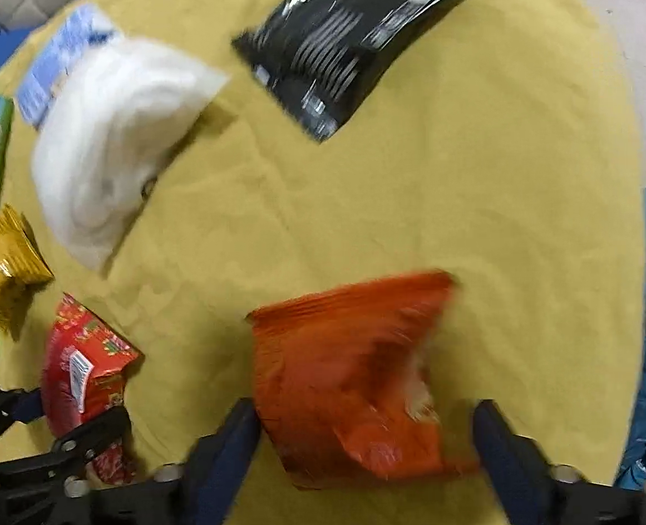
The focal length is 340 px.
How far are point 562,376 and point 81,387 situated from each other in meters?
0.226

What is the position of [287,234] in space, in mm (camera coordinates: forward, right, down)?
(139, -14, -11)

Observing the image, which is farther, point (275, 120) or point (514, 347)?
point (275, 120)

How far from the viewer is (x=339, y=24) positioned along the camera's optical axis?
0.120 meters

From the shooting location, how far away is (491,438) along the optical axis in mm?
79

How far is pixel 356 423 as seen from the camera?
3.95 inches

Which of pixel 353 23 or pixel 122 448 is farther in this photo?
pixel 122 448

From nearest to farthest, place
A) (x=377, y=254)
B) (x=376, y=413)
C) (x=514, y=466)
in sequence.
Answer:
(x=514, y=466) → (x=376, y=413) → (x=377, y=254)

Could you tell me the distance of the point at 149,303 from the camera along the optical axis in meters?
0.154

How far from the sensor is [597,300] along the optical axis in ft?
0.354

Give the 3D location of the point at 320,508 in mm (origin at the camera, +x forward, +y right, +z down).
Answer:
(133, -4, 116)

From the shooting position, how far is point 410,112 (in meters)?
0.127

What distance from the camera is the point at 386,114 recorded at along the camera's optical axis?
0.423 ft

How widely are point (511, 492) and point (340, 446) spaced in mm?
55

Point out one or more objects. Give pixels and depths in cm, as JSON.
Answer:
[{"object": "orange snack bag", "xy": [351, 374], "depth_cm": 10.4}]

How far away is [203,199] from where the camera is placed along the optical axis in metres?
0.149

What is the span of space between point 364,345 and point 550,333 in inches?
3.02

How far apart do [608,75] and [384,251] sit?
15.2 centimetres
